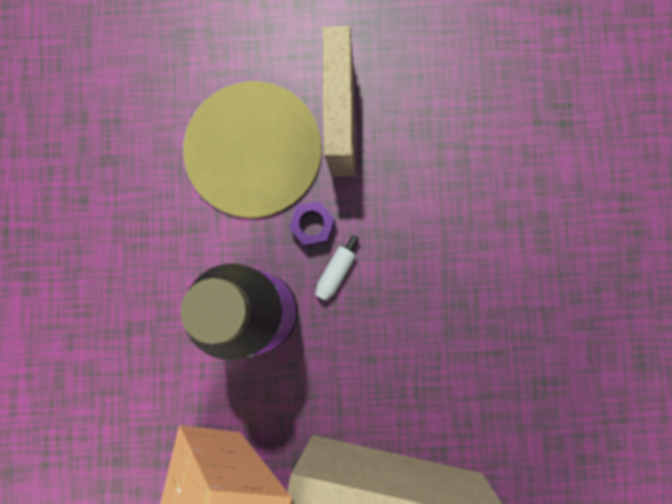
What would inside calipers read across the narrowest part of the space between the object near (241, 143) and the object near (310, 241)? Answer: 0.2 inches.
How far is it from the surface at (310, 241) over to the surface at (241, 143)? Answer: 3.2 inches.
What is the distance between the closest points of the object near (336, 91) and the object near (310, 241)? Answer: 0.8 inches.
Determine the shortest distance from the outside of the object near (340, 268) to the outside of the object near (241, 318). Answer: 0.5 inches.
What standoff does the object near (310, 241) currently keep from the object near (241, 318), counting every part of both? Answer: 1.0 inches.
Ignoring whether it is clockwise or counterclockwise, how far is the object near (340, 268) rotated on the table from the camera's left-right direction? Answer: 60 deg.
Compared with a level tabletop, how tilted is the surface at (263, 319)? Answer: 62 deg.
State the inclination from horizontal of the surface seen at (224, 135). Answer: 0 deg.
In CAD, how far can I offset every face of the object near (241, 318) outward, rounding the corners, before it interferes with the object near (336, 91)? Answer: 3.0 inches.
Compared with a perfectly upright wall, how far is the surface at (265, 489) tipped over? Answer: 1 deg.
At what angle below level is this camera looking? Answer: 83 deg.
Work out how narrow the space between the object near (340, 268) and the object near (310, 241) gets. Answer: 0.3 inches.
